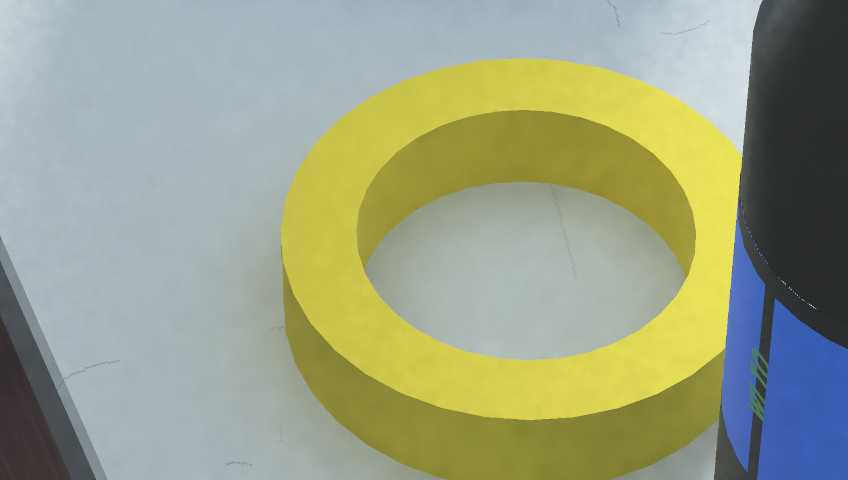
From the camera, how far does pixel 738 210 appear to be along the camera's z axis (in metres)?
0.71

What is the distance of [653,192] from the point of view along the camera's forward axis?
2.944ft

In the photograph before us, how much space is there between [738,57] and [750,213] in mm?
249

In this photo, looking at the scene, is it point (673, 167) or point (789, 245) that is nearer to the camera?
point (789, 245)

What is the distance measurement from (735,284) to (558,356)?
0.533ft

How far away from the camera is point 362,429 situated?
2.821 ft

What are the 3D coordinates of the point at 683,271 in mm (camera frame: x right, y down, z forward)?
(60, 7, 896)

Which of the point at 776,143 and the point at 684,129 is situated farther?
the point at 684,129

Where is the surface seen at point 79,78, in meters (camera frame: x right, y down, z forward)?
(-0.083, -0.039, 0.939)

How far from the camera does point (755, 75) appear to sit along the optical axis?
67.9 cm

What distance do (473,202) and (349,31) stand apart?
0.06 meters

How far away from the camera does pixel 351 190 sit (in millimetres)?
881

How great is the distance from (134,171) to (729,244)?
0.477 ft

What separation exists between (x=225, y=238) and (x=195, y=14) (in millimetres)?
75

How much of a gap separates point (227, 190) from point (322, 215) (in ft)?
0.15

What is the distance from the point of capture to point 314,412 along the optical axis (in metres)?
0.87

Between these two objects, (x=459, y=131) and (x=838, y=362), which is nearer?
(x=838, y=362)

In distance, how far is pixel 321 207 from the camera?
878 mm

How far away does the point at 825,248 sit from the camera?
26.64 inches

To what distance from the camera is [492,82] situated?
2.967 feet

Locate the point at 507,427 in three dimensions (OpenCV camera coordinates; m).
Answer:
(0.018, 0.040, 0.838)
